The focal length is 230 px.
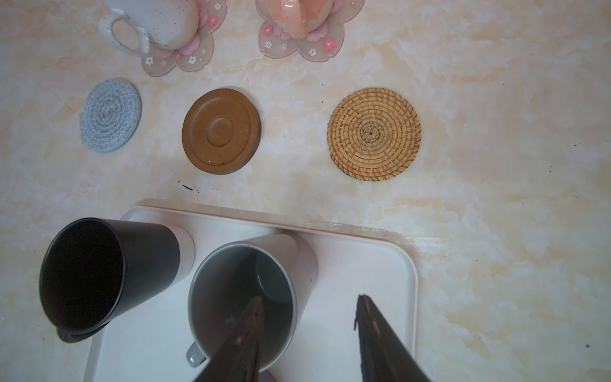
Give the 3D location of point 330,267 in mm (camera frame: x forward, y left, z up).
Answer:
(259, -29, -81)

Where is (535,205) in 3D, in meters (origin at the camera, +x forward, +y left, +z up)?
(0.229, -0.237, -0.014)

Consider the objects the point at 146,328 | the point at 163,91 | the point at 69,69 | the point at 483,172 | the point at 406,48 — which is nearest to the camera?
the point at 483,172

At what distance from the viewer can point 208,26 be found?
32.9cm

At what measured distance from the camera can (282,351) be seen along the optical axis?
14.9cm

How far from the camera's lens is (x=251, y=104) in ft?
0.954

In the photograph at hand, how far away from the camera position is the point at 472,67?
254 millimetres

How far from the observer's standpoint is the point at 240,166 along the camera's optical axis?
0.288m

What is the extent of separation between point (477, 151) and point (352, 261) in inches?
7.00

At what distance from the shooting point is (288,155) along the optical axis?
286 mm

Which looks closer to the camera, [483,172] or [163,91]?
[483,172]

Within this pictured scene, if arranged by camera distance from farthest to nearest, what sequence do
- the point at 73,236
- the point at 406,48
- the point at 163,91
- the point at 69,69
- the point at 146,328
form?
the point at 69,69
the point at 163,91
the point at 146,328
the point at 406,48
the point at 73,236

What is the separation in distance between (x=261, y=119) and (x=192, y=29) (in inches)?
6.33

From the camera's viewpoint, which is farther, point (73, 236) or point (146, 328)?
point (146, 328)

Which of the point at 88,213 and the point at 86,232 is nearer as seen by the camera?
the point at 86,232

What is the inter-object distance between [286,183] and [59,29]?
0.493 m

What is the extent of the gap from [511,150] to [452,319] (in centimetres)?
17.9

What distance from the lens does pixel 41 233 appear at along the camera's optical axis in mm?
346

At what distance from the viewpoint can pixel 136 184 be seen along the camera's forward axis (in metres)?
0.324

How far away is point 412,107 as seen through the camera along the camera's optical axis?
256mm

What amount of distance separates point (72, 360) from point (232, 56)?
17.30 inches

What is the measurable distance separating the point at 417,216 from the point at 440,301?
0.083 m

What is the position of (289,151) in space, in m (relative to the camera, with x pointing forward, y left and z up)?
(0.286, 0.020, 0.048)
